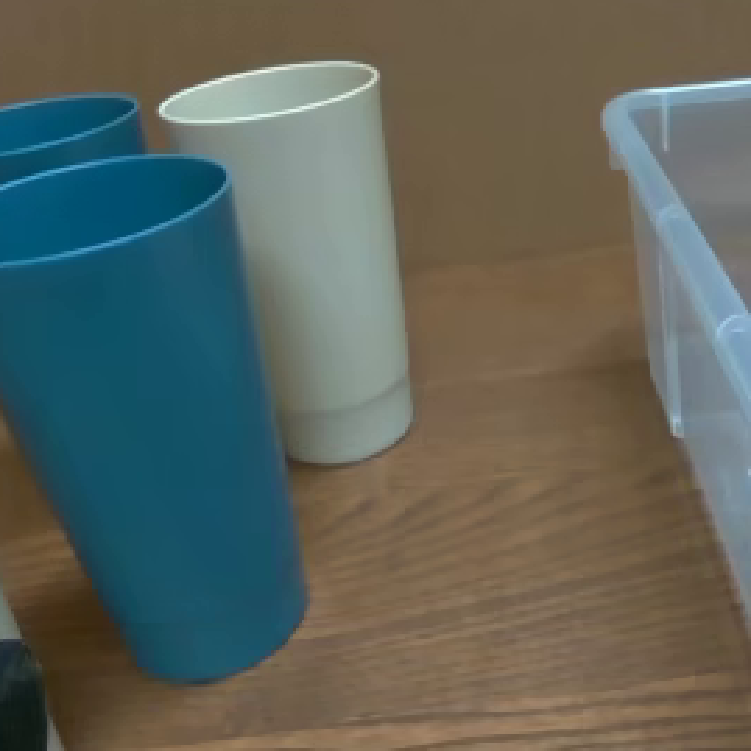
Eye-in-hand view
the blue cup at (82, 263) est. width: 74 mm.
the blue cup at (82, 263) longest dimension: 178 mm.
